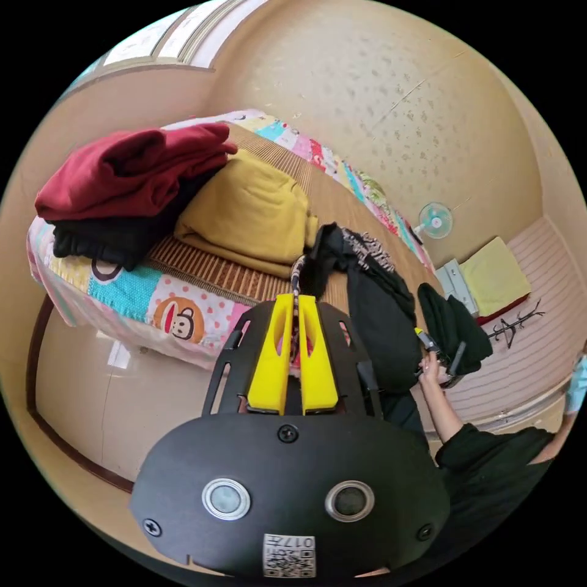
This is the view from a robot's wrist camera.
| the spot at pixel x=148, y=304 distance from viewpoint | 19.8 cm |
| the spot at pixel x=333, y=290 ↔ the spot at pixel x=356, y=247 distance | 18.1 cm |
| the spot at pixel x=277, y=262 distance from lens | 32.0 cm |
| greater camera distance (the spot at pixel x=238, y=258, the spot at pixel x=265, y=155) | the spot at pixel x=265, y=155 |
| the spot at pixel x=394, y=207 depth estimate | 169.9 cm |
